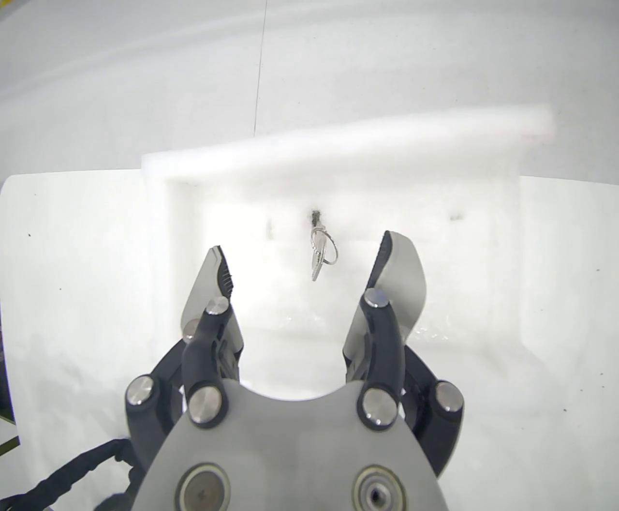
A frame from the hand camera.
What is the distance between the camera and the spot at pixel (267,72)?
Answer: Its depth is about 803 mm.
Check: the spot at pixel (60,218) nearer than 120 mm to camera? Yes or no?
Answer: No.
Which lies at the greater depth: the spot at pixel (390,44) or the small silver key at (318,256)?
Answer: The spot at pixel (390,44) is farther.
Camera-wise, the spot at pixel (114,437) or the spot at pixel (208,78), which is closer?
Answer: The closer one is the spot at pixel (114,437).
Is the spot at pixel (100,31) or is the spot at pixel (53,247) the farther one from the camera?
Answer: Farther: the spot at pixel (100,31)
Now find how far the spot at pixel (100,31) is from the spot at pixel (390,44).
Answer: 1446 mm
Measure the spot at pixel (114,437) to the small silver key at (318,256), straight line.
Answer: 342 mm
